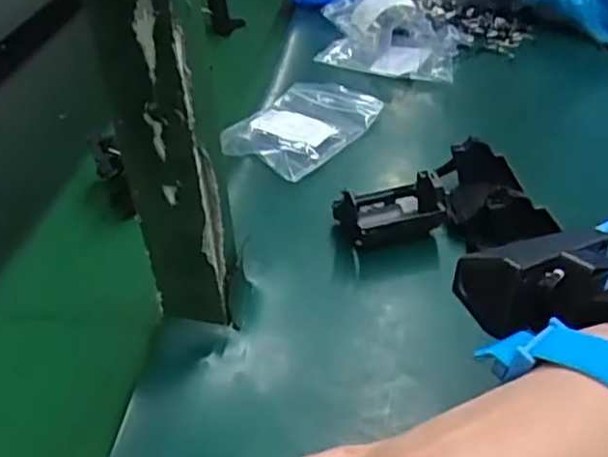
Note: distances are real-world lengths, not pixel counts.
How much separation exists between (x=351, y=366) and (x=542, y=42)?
49.6cm

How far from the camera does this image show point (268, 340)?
0.406 metres

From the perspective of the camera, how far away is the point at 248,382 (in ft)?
1.258

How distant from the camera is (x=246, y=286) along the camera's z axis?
440mm

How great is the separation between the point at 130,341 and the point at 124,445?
0.077m

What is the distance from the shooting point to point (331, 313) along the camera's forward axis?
0.434m

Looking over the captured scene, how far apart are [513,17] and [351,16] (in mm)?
186

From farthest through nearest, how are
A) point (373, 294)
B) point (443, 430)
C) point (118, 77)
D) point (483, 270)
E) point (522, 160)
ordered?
1. point (522, 160)
2. point (373, 294)
3. point (118, 77)
4. point (483, 270)
5. point (443, 430)

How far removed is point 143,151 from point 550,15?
22.72 inches

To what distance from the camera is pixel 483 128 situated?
80.3cm

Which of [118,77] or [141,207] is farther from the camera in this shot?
[141,207]

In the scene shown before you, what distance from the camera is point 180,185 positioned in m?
0.344

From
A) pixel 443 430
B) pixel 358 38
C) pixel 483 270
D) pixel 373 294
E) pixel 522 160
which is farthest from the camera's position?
pixel 522 160

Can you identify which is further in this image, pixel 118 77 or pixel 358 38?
pixel 358 38

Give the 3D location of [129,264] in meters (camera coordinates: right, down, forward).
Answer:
(-0.119, 0.024, 0.458)

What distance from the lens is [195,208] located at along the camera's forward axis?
1.158 feet

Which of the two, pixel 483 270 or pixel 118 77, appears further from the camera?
pixel 118 77

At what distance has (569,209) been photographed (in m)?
0.986

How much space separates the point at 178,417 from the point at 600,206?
81.6 centimetres

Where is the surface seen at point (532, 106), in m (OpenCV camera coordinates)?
(0.270, -0.144, 0.800)

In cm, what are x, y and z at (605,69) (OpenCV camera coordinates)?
(36.2, -19.1, 81.0)

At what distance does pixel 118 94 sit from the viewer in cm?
31.9

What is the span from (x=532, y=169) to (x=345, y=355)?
23.59 inches
